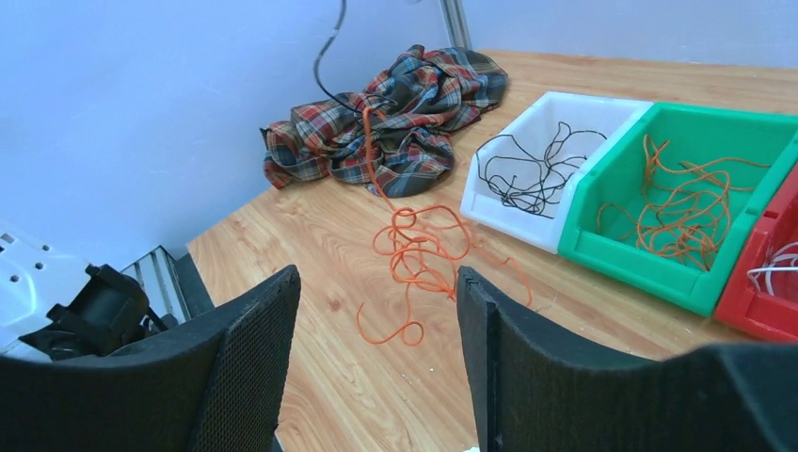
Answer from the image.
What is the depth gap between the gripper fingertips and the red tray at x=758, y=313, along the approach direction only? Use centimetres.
4.5 centimetres
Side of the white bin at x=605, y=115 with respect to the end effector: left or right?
right
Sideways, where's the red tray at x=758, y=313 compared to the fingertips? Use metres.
right 0.243 metres
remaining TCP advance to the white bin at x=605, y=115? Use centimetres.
28.7 centimetres
